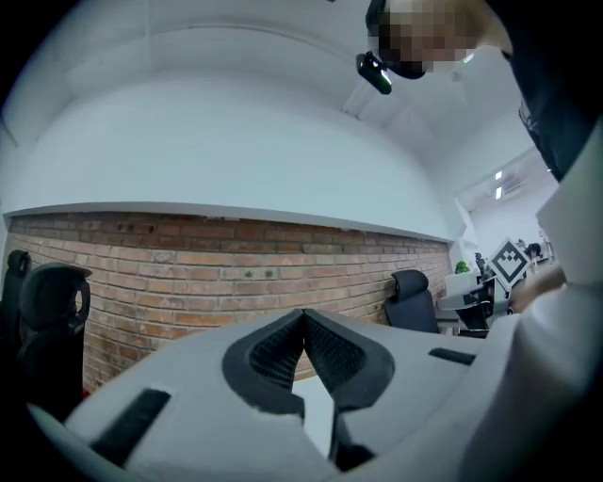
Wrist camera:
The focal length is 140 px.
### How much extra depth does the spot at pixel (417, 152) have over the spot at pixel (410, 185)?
77.6 centimetres.

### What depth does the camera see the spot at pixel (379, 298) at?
76.9 centimetres.

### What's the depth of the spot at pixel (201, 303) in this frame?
45.1 centimetres.

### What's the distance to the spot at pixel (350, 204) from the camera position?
71.4 centimetres.

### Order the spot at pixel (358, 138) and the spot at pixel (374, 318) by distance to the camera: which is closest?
The spot at pixel (374, 318).

